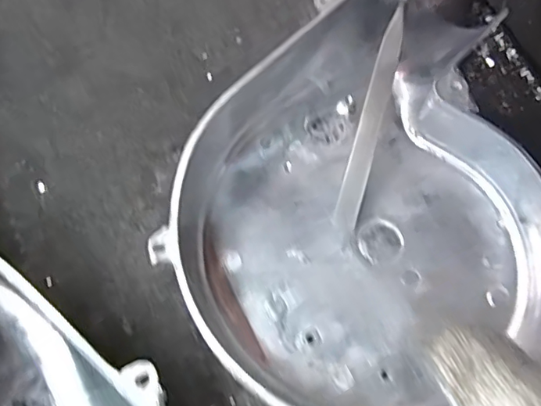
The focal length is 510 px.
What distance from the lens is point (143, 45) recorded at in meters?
0.272

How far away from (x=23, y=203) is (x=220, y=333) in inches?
4.44

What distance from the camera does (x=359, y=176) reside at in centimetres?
21.2

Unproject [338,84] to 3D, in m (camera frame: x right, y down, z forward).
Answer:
(0.033, -0.057, 0.241)

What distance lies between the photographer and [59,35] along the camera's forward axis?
276 millimetres

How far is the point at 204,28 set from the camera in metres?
0.274

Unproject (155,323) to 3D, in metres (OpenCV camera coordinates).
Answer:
(-0.046, 0.049, 0.212)

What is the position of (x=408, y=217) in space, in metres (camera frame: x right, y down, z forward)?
(0.059, 0.006, 0.214)

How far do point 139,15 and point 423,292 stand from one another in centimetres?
20.9

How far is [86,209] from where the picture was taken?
0.233 m

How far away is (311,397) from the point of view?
0.188 metres

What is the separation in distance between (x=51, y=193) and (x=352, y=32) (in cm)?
16.0

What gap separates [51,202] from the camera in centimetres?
23.7

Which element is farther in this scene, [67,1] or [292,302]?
[67,1]

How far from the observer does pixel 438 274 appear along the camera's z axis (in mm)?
203

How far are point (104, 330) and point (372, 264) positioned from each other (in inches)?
4.41

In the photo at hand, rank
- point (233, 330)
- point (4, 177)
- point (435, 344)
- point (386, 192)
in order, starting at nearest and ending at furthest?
point (435, 344) < point (233, 330) < point (386, 192) < point (4, 177)

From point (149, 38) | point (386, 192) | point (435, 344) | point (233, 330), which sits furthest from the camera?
point (149, 38)

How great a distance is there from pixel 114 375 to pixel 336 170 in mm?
120

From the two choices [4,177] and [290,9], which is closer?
[4,177]

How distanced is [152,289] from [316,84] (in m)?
0.119

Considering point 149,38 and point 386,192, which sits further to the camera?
point 149,38

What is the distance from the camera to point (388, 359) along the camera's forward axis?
0.192 meters
